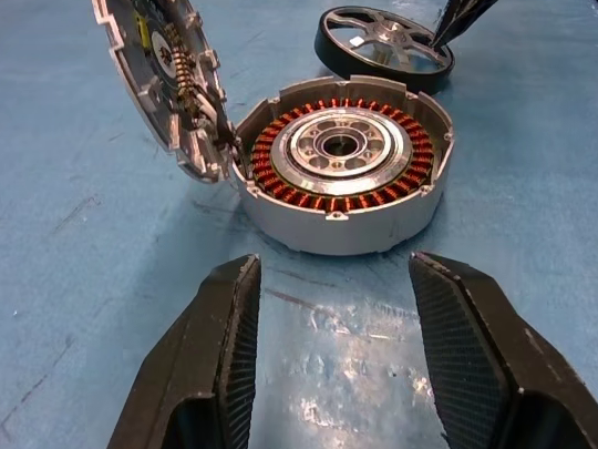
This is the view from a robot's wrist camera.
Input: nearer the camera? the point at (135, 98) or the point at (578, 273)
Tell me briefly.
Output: Going with the point at (135, 98).
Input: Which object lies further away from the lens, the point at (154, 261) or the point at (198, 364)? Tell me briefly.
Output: Farther: the point at (154, 261)
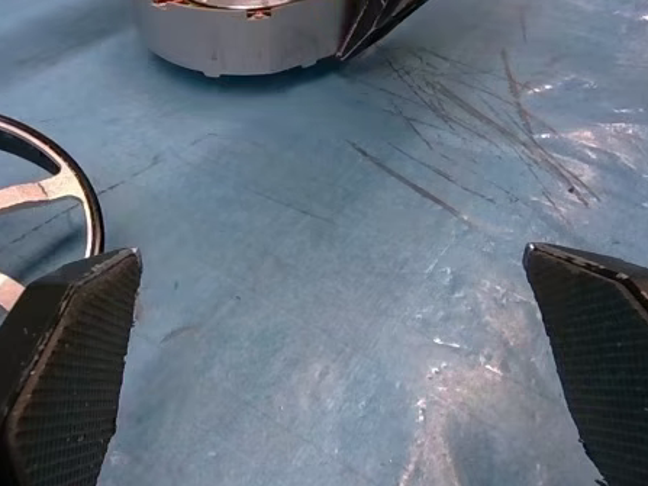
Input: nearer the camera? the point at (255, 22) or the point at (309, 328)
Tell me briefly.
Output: Going with the point at (309, 328).
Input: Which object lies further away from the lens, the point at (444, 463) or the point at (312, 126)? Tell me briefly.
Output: Farther: the point at (312, 126)
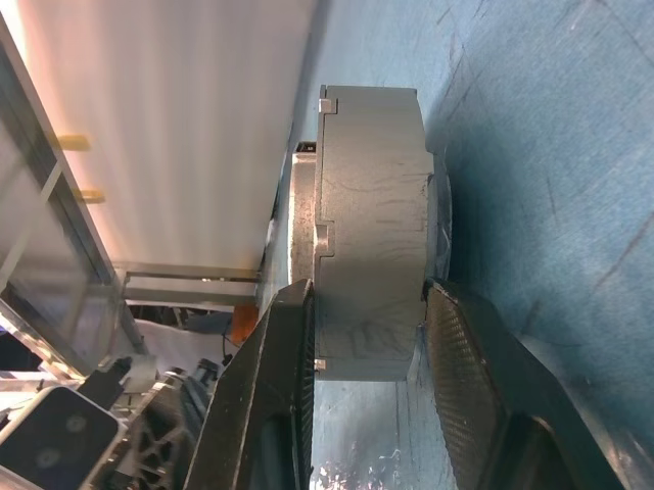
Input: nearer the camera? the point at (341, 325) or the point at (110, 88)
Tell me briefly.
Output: Going with the point at (341, 325).
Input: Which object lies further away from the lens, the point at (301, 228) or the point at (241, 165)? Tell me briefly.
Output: Farther: the point at (241, 165)
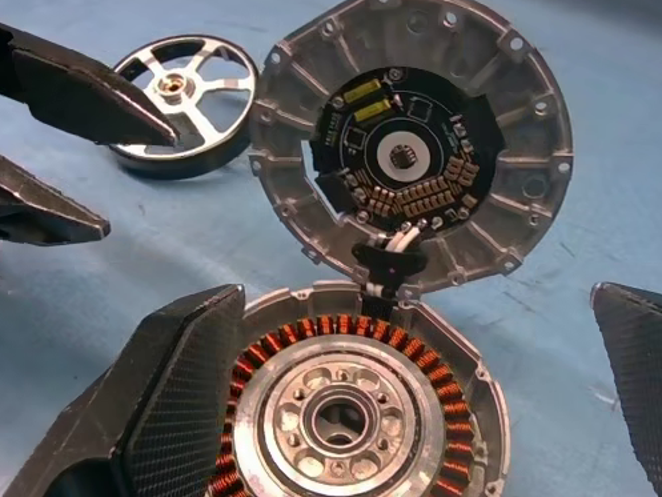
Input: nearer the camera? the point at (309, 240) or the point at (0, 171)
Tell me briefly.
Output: Going with the point at (0, 171).
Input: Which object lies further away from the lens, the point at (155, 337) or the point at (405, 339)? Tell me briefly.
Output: Farther: the point at (405, 339)
